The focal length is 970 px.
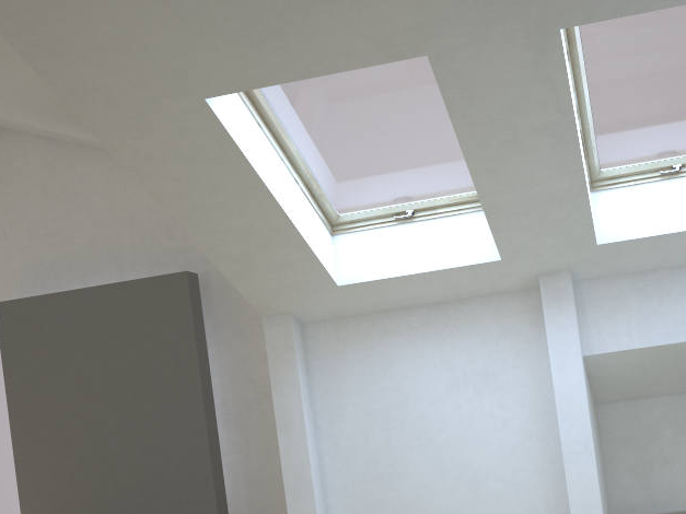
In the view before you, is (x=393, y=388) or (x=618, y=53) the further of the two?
(x=393, y=388)

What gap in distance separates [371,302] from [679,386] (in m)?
2.25

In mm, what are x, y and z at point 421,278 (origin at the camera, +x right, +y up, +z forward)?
(493, -131, 6127)

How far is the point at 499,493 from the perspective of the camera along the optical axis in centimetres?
612

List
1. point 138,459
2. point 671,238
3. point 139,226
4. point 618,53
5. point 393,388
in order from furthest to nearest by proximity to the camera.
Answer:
point 139,226 > point 138,459 > point 393,388 > point 671,238 > point 618,53

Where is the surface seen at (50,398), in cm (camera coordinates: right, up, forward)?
(-223, -110, 774)

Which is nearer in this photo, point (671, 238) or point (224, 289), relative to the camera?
point (671, 238)

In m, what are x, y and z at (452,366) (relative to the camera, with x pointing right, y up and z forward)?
(0.71, -0.71, 6.33)

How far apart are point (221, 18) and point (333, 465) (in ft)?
10.7

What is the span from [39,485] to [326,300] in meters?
2.97

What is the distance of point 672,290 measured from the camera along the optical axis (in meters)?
5.98

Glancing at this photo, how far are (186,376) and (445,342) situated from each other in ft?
7.09

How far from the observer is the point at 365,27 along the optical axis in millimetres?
4289

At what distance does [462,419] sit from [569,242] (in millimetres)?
1386

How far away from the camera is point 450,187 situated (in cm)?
595

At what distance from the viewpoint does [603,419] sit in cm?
679

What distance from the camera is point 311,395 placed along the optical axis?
6.58 meters

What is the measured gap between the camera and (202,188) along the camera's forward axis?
5.32 meters

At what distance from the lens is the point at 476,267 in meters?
6.01

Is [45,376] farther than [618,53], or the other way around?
[45,376]

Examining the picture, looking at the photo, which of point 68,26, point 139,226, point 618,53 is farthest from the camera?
point 139,226

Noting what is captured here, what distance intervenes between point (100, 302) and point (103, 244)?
60 centimetres

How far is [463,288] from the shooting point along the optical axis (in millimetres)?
6239
